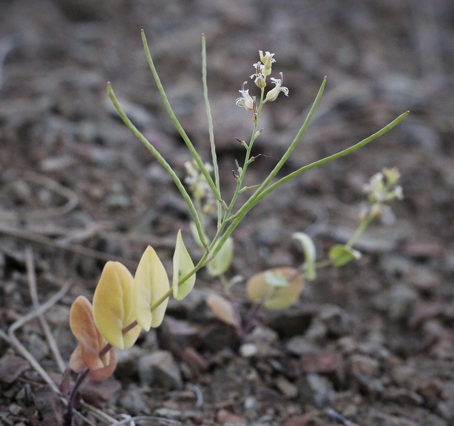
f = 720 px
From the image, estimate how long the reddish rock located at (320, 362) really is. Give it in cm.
approximately 1.4 cm
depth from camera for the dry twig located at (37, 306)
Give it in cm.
approximately 23.7 cm
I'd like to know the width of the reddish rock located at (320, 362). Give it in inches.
approximately 0.3 in
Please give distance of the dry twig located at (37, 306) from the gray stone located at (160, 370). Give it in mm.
approximately 47 mm
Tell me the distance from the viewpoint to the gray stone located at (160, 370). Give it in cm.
approximately 22.7 cm
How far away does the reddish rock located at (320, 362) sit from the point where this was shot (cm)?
approximately 24.5 cm
